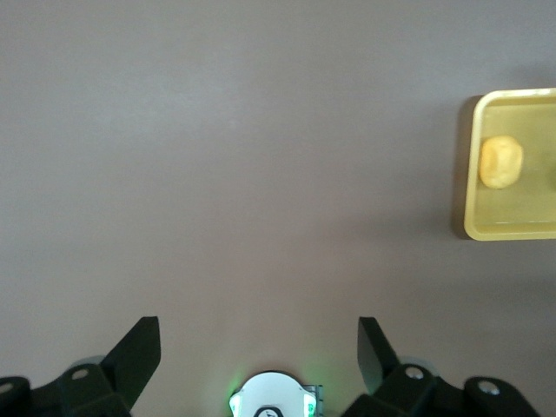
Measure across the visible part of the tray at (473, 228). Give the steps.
Actual size ≈ 26.0 cm
Edge pixels: (506, 90), (506, 240)
Size in pixels = 240 − 90 = 150 px
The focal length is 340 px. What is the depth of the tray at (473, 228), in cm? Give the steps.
Distance from the camera = focal length × actual size / size in pixels = 340 × 26.0 / 150 = 58.9 cm
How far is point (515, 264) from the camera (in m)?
0.63
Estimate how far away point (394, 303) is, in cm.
66.1
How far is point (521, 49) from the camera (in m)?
0.56
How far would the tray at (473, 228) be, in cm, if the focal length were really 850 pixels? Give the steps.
Distance from the camera = focal length × actual size / size in pixels = 850 × 26.0 / 150 = 147.3 cm
